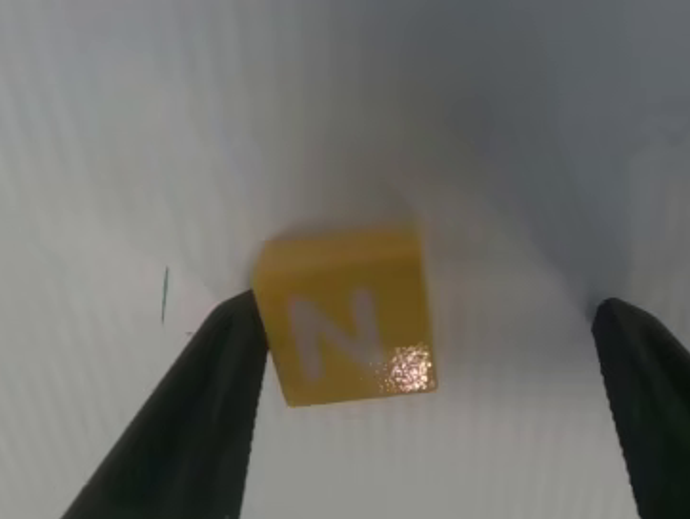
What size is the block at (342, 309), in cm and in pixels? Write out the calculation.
Physical size ~ 3.1 cm
Endpoints: (333, 232), (353, 399)
Size in pixels = sqrt((353 - 333)**2 + (399 - 232)**2) = 168 px
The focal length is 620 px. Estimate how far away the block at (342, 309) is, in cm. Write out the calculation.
Distance = focal length * physical size / size in pixels = 620 * 3.1 / 168 = 11.4 cm
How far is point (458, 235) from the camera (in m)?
0.117
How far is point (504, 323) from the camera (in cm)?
12.6
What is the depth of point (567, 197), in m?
0.113
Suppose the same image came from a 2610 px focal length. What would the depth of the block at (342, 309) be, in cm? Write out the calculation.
Distance = focal length * physical size / size in pixels = 2610 * 3.1 / 168 = 48.2 cm
